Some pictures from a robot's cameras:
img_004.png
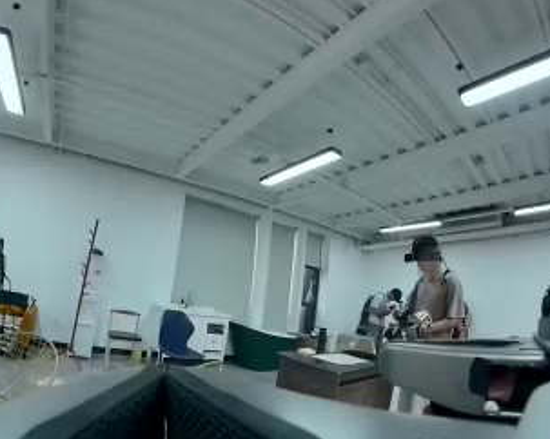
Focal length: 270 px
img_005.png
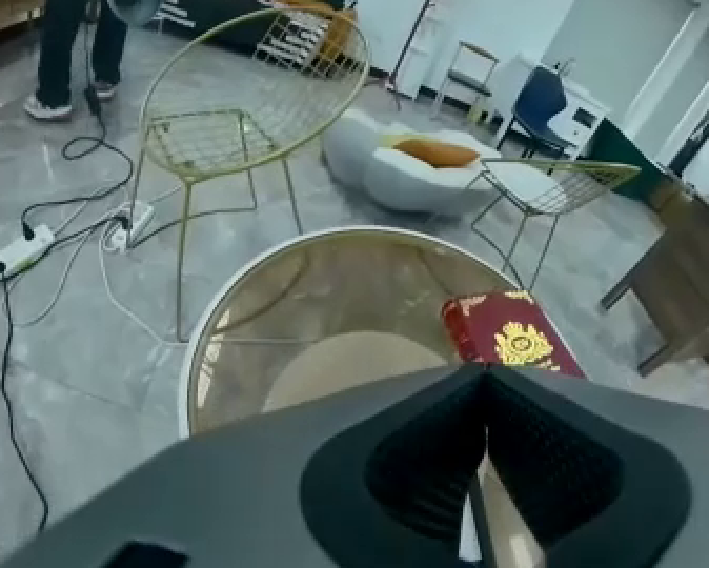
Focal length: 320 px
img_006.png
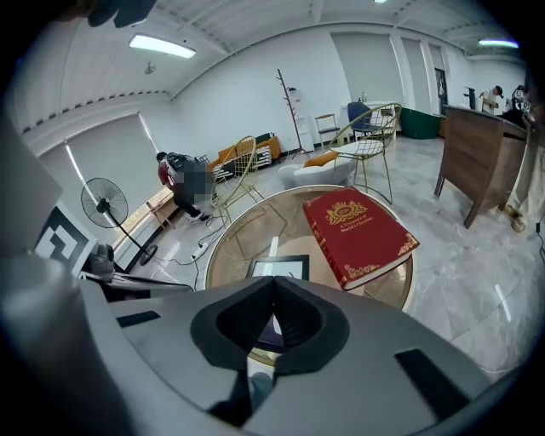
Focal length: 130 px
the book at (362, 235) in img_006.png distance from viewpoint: 0.23 m
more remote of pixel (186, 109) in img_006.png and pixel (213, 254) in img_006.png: pixel (186, 109) in img_006.png
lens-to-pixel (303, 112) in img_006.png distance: 2.20 m
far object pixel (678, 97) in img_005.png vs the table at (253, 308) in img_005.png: pixel (678, 97) in img_005.png
